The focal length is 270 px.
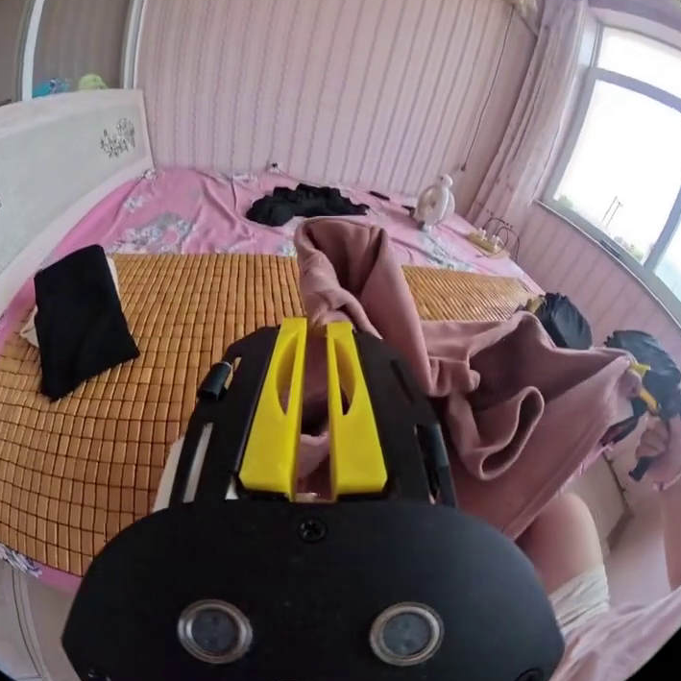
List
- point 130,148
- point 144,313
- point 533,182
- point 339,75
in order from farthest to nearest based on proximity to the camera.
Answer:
1. point 533,182
2. point 339,75
3. point 130,148
4. point 144,313

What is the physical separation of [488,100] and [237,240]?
279.3 centimetres

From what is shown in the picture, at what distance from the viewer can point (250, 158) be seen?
187.7 centimetres

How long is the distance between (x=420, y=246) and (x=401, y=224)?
0.985ft

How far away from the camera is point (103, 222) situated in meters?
0.97

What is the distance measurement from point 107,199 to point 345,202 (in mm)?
1533

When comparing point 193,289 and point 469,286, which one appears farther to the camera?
point 469,286

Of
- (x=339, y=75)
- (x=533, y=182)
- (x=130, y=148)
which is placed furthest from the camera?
(x=533, y=182)

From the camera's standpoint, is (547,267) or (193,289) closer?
(193,289)

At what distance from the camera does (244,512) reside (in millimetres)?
51

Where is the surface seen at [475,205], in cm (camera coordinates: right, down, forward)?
(155.7, -148.6, 260.9)

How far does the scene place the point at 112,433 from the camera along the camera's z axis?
17.49 inches

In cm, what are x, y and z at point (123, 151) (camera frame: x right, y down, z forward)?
(-142.2, -122.5, 112.7)

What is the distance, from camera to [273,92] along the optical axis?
150.2 centimetres

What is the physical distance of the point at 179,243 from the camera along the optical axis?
996mm

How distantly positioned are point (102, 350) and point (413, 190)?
281.5 cm

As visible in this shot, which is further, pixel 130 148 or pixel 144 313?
pixel 130 148

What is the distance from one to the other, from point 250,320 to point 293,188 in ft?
4.64

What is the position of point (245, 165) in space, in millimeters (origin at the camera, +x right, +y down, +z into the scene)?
(-796, -1479, 1906)

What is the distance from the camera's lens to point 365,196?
6.547 feet

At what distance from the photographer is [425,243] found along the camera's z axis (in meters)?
1.59

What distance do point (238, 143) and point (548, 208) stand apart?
9.579ft

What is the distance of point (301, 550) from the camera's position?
0.151 feet
